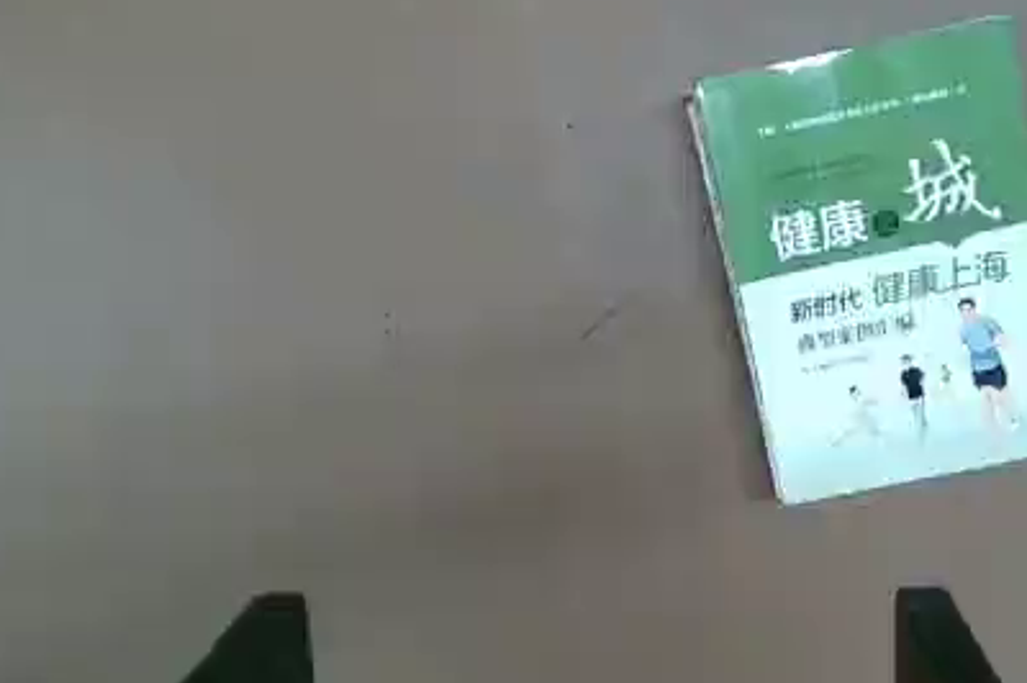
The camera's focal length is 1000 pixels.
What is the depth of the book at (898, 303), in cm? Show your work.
True span ≈ 23.9 cm
Opposite edges: (847, 52), (934, 477)
Span in pixels = sqrt((934 - 847)^2 + (477 - 52)^2) = 434 px
Depth = focal length * true span / span in pixels = 1000 * 23.9 / 434 = 55.1 cm
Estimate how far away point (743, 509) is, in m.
0.592
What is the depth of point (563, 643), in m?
0.596
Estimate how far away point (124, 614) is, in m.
0.598
